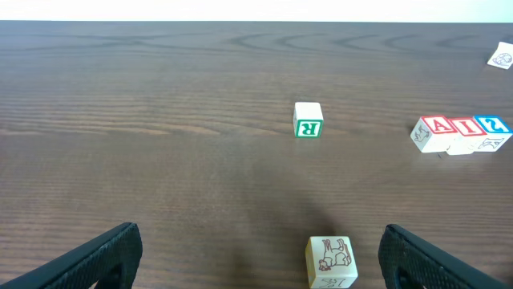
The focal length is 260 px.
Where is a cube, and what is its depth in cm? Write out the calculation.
Location: (332, 271)
Edge pixels: (306, 262), (354, 262)
Apparent size = 354 − 306 = 48 px
True size ≈ 3.6 cm
Distance = focal length × true size ÷ apparent size = 260 × 3.6 ÷ 48 = 19.5 cm
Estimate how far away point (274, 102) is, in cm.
36.2
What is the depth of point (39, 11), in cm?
54.6
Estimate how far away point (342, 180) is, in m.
0.273
